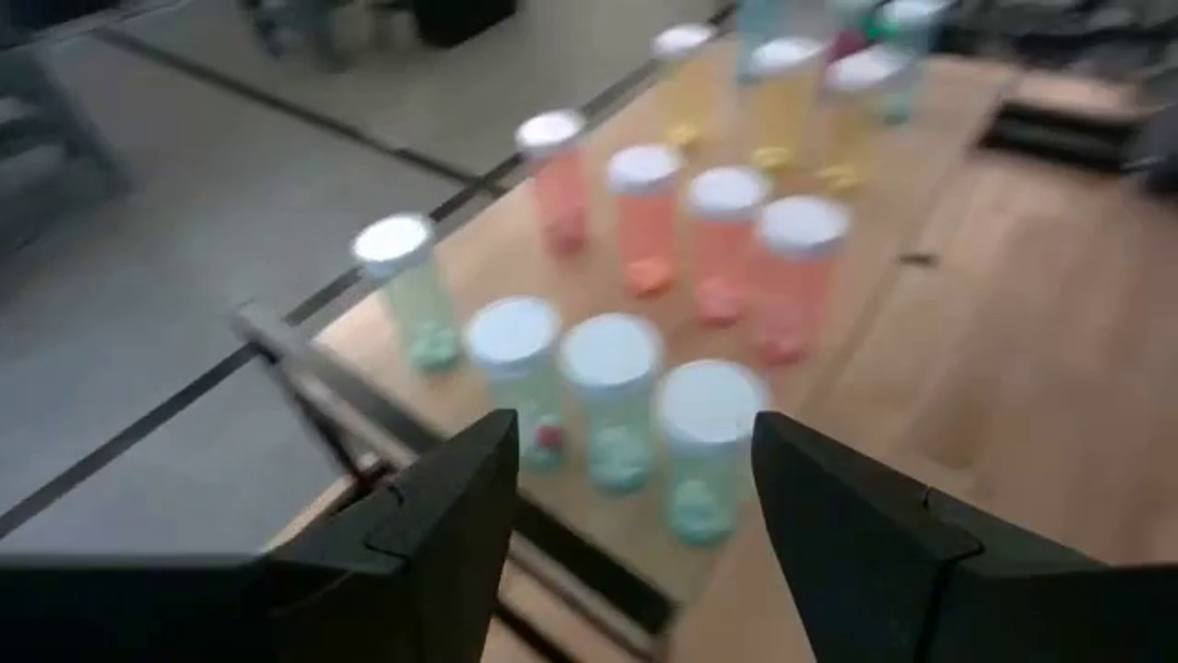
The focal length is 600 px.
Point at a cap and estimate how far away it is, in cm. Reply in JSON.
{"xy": [512, 328], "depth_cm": 17.4}
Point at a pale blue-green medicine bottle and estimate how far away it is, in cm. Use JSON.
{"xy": [612, 348], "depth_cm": 16.5}
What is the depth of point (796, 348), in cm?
22.7
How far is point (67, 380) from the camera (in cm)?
168.3
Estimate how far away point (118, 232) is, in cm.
216.4
